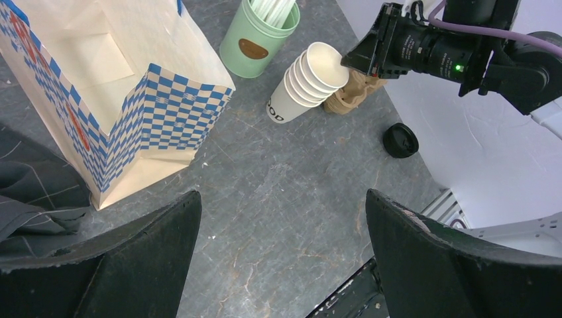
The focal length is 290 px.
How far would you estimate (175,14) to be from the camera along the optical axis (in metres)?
0.273

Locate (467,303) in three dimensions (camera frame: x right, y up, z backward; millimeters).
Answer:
(42, -33, -65)

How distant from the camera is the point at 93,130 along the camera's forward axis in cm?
21.4

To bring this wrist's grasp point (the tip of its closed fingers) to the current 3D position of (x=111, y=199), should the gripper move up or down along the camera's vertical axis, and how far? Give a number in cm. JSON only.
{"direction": "down", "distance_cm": 4.0}

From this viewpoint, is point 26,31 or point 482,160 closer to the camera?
point 26,31

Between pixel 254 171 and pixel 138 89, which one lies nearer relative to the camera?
pixel 138 89

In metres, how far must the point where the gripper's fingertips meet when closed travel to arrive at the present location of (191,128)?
0.232

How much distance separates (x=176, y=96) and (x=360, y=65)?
0.982 feet

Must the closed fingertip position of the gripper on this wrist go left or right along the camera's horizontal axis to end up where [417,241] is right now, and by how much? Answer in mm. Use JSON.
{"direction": "right", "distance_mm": 43}

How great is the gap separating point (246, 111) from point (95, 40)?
11.20 inches

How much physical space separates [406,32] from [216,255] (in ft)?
1.450

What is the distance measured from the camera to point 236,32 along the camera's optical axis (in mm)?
519

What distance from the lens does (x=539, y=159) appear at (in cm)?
65.9

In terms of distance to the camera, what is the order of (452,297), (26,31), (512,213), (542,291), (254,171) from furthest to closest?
1. (512,213)
2. (254,171)
3. (26,31)
4. (452,297)
5. (542,291)

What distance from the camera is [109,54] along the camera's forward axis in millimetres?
487

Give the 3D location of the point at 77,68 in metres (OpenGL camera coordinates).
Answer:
(-0.336, 0.148, -0.458)

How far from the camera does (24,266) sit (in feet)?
0.175

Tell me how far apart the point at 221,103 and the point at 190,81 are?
1.66 inches

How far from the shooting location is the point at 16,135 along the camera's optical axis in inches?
15.45

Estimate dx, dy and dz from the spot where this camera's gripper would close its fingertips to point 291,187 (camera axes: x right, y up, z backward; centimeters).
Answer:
(1.3, -3.8, -43.6)

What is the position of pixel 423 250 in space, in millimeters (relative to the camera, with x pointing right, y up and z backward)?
(41, -27, -85)

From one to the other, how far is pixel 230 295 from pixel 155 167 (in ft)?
0.786

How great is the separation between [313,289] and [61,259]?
0.537m

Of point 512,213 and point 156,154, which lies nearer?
point 156,154

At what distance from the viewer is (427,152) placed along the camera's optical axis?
856mm

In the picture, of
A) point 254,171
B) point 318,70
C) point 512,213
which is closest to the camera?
point 318,70

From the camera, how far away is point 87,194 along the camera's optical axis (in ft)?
1.313
